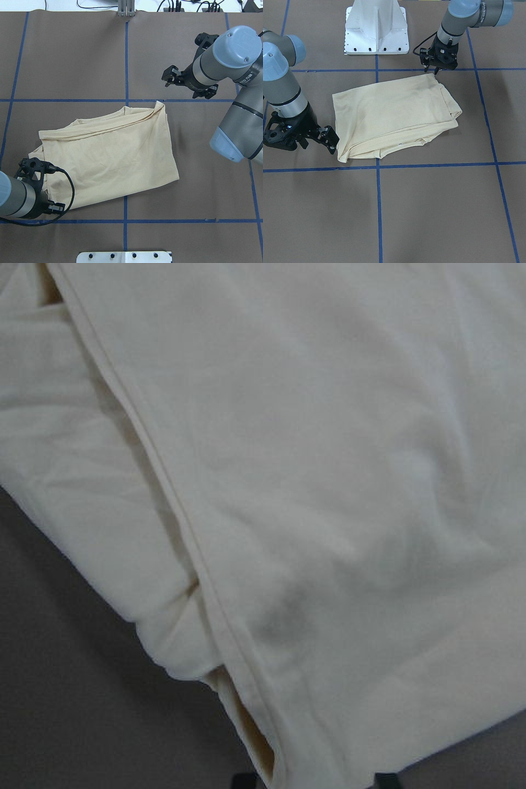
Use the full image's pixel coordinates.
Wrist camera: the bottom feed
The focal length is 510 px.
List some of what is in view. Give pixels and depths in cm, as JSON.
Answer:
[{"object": "shirt", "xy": [369, 482], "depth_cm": 19.4}]

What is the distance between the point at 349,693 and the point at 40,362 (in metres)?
0.165

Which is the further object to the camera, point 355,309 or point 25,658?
point 355,309

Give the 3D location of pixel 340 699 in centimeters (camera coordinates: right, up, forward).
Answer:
(3.0, -6.8, 19.7)

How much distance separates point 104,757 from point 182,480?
0.329 feet

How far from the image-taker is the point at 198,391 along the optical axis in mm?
188

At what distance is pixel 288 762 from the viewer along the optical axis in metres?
0.184

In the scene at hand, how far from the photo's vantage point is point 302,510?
0.189 metres

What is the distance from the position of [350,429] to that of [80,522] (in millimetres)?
104

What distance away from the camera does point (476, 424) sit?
0.205 metres

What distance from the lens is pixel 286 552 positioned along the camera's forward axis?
0.184 m

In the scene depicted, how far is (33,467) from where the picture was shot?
17.6 cm

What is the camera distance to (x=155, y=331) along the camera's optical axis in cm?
18.5

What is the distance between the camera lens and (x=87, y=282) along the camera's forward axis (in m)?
0.180

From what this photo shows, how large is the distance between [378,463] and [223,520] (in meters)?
0.063

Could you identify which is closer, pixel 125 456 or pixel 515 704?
pixel 125 456

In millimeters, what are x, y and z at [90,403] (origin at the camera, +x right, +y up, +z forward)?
(-60, 43, 180)
